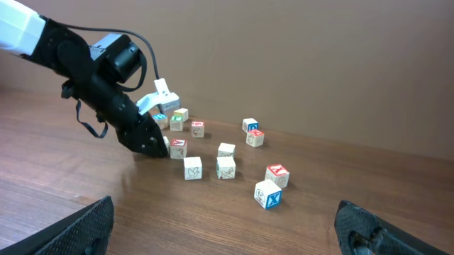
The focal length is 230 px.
| side offset the dog-picture cube at (278, 174) | right 9.0cm |
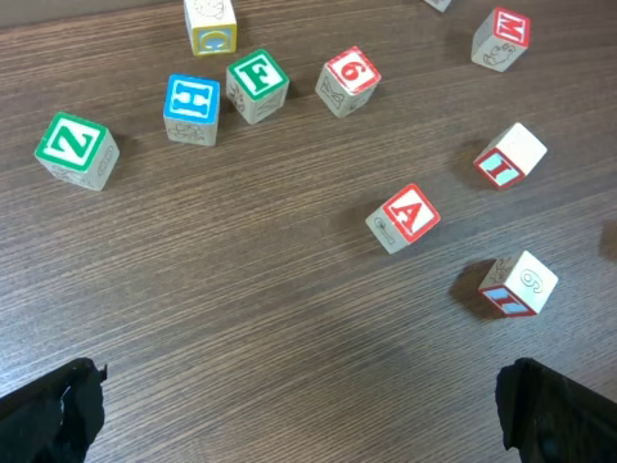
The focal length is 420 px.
| side offset the red-faced cube at (348, 77) | right 2.6cm |
